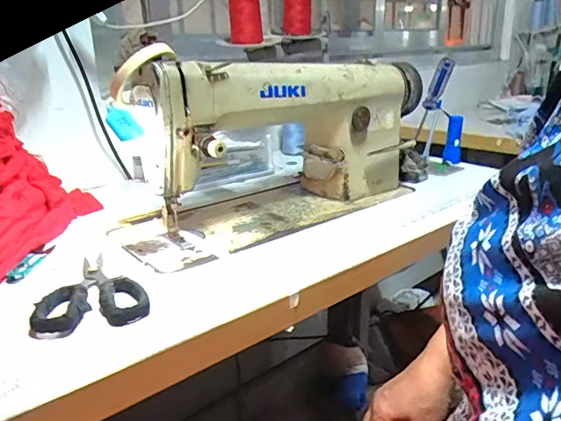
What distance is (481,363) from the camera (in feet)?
0.829

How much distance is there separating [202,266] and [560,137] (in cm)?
38.2

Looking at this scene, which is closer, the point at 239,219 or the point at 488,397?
the point at 488,397

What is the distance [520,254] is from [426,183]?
0.603 meters

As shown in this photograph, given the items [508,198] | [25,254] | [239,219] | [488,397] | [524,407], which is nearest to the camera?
[524,407]

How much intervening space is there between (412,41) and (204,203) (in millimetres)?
1185

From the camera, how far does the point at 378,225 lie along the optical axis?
2.420 feet

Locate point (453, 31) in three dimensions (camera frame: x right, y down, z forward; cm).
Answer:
(66.7, -68.7, 177.3)

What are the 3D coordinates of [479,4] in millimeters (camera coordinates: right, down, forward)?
(718, -742, 1666)

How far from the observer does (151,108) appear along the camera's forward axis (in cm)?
51.5

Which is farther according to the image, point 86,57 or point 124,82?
point 86,57

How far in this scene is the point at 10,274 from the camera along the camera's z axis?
19.35 inches

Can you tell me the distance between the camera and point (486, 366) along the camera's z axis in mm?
249

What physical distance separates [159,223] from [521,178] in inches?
19.22

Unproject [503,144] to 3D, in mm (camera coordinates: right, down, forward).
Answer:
(545, -161, 1126)

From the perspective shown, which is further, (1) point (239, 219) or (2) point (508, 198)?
(1) point (239, 219)

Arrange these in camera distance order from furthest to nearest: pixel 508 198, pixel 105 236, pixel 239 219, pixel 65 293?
pixel 239 219, pixel 105 236, pixel 65 293, pixel 508 198

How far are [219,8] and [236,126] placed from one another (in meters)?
0.691

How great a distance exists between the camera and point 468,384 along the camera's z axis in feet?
0.855

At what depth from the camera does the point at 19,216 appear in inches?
21.26

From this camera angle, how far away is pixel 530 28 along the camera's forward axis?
5.393 ft

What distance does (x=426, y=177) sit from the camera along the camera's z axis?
0.827 m

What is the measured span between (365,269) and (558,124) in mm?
290
